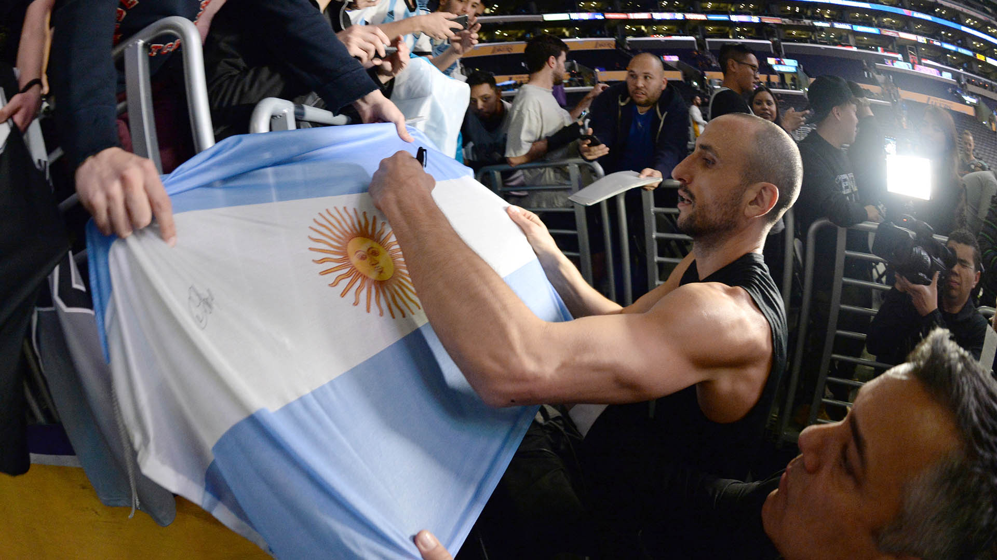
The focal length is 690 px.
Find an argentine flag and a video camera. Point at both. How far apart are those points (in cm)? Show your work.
Argentine flag: pixel (307, 347), depth ≈ 118.7 cm
Video camera: pixel (912, 250), depth ≈ 272.9 cm
Offset across the image ≈ 197.7 cm
Depth offset = 272.9 − 118.7 = 154.2 cm
Straight-line distance = √(offset across the image² + depth offset²) = √(197.7² + 154.2²) = 250.7 cm
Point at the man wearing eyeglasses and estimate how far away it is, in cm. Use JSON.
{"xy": [734, 81], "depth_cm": 335.0}
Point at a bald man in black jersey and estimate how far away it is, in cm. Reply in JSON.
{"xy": [642, 339], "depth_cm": 137.5}
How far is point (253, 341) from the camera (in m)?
1.16
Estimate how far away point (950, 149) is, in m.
3.35
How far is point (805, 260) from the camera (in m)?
2.88
